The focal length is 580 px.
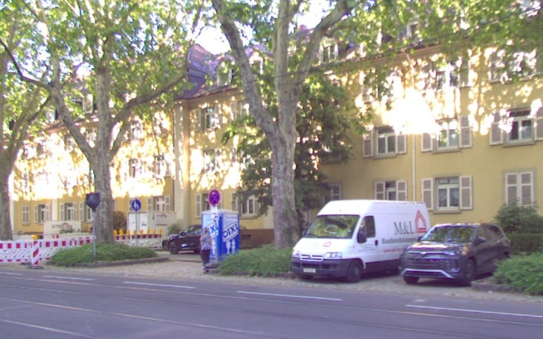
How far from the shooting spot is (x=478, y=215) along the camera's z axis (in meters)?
27.0

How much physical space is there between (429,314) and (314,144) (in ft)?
78.9

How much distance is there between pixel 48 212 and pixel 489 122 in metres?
39.3

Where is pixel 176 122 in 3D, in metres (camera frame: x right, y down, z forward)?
(-6.63, -3.15, 41.21)

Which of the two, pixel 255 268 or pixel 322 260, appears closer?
pixel 322 260

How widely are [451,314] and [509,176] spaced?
1841cm

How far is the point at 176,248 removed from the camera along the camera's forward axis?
31.4 metres

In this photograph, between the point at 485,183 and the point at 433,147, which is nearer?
the point at 485,183

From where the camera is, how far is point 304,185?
95.2 ft

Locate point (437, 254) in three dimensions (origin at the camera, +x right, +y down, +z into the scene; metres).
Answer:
(4.21, 2.08, 14.30)

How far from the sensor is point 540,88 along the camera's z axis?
25.6m

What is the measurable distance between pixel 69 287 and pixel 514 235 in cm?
1705

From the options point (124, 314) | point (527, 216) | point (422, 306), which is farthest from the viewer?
point (527, 216)

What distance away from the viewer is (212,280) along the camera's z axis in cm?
1898

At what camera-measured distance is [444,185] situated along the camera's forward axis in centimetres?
2871

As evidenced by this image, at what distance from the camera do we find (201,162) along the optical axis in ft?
131

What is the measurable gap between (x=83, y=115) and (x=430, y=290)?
109 ft

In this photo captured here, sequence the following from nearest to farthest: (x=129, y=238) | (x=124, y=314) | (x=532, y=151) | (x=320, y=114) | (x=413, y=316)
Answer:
(x=413, y=316) < (x=124, y=314) < (x=532, y=151) < (x=320, y=114) < (x=129, y=238)

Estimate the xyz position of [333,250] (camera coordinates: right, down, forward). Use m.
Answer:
(1.73, 2.16, 15.76)

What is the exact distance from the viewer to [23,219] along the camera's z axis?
5488cm

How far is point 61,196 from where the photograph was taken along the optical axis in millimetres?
50843

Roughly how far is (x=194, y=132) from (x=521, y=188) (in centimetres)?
2266

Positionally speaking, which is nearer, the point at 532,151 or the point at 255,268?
the point at 255,268
